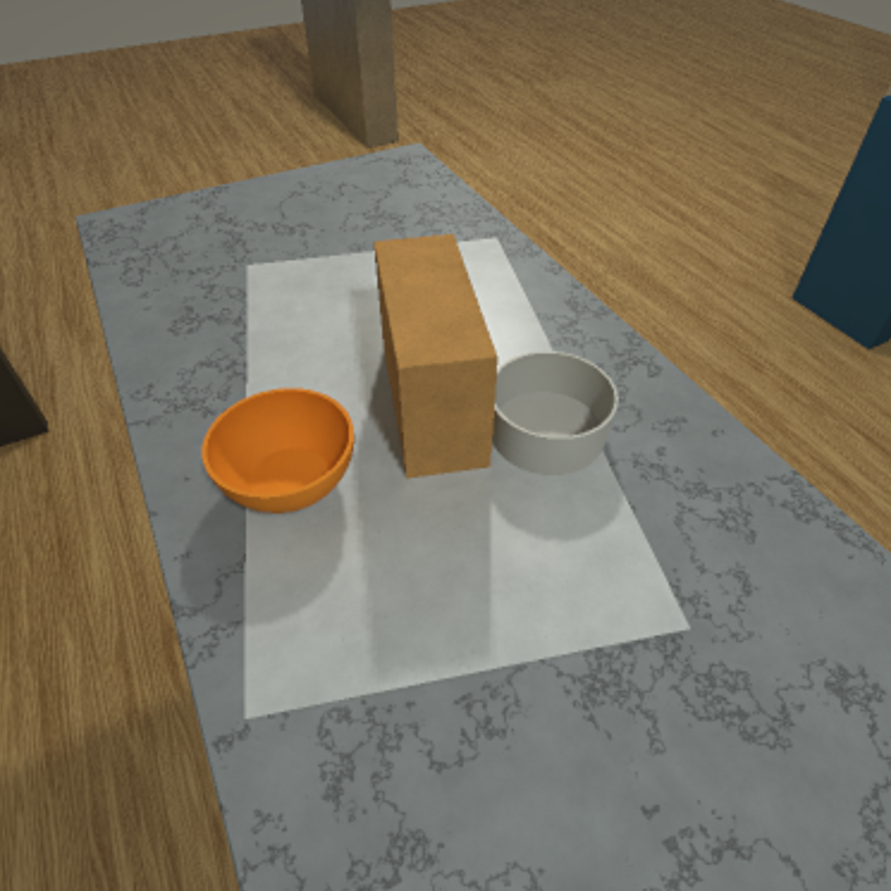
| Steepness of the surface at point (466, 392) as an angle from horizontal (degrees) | 90 |
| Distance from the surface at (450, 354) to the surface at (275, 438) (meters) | 0.230 |
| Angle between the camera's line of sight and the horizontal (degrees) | 47 |
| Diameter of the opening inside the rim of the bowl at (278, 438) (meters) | 0.135 |
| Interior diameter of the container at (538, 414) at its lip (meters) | 0.128 |
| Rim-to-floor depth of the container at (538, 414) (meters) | 0.056 |
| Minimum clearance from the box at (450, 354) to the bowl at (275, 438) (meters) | 0.046 |
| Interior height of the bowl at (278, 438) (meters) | 0.058 |
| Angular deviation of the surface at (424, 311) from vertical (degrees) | 90 |
